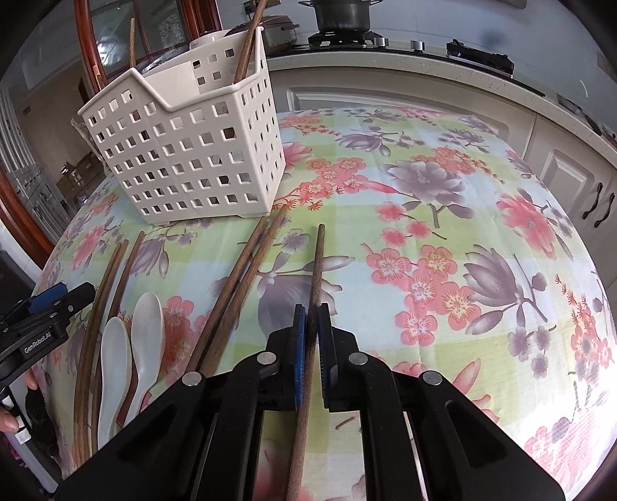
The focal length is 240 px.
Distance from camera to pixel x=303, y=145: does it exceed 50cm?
no
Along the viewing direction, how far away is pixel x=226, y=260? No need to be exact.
17cm
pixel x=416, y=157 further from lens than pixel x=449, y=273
yes
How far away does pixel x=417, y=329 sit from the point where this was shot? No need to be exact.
12cm
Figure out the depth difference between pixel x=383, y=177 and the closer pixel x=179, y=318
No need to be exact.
7cm
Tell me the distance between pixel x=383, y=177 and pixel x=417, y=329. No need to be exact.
14cm
